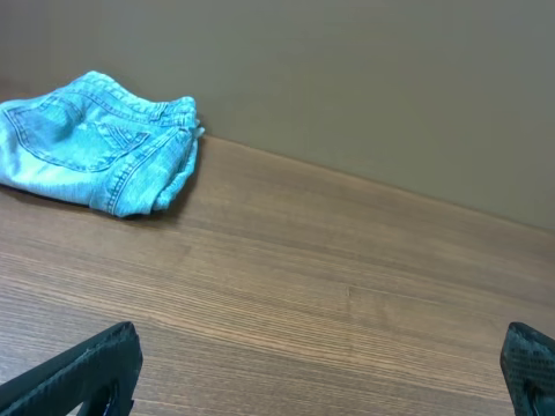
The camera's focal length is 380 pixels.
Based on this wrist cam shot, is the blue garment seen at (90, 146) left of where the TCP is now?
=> Yes
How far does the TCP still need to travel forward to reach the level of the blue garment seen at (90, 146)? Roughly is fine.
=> The blue garment seen at (90, 146): 34 cm.
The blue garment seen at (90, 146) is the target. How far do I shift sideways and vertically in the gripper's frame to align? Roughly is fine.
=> Go 26 cm left and 5 cm down.
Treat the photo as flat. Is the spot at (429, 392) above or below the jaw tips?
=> The spot at (429, 392) appears below the jaw tips in the photo.
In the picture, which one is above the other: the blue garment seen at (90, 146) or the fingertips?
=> In the picture, the blue garment seen at (90, 146) is above the fingertips.
